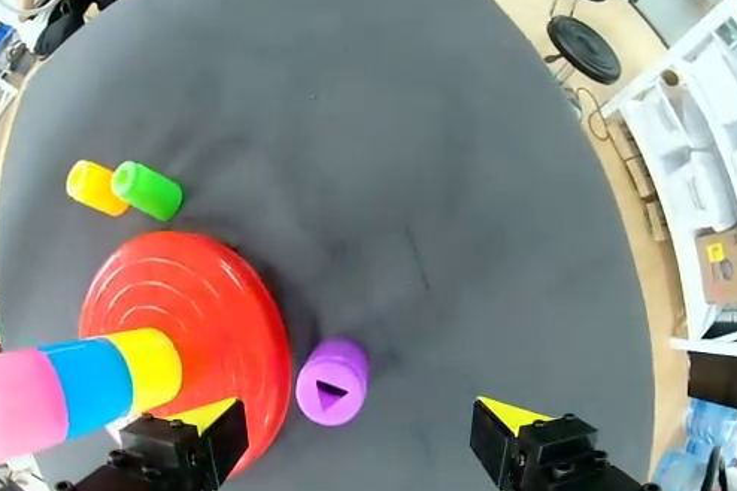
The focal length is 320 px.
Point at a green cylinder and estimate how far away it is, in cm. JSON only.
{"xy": [140, 187], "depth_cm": 14.5}
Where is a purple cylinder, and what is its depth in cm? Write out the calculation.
Location: (333, 378)
Endpoints: (297, 382), (366, 382)
Span in the image = 366 − 297 = 69 px
Real span ≈ 3.1 cm
Distance from the camera = focal length × real span / span in the image = 320 × 3.1 / 69 = 14.4 cm
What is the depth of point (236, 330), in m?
0.163
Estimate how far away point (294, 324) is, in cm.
18.7
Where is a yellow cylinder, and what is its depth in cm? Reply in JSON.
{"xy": [151, 355], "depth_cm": 13.8}
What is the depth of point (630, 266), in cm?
19.3
